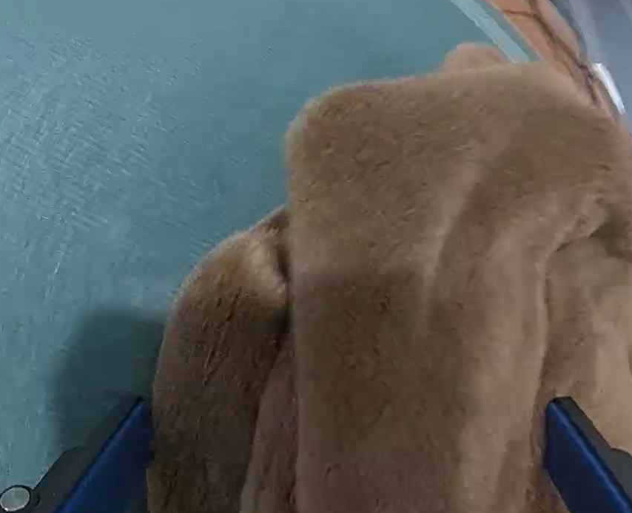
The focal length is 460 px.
estimated depth of the point at (316, 162) (inches): 3.5
the point at (440, 247) or the point at (63, 188) in front: point at (440, 247)
estimated 3D distance, the point at (203, 444) to the point at (440, 247) (inches): 2.7
depth margin the point at (59, 53) over the point at (439, 433) (inches): 1.3
depth at the point at (203, 444) (inches): 3.8
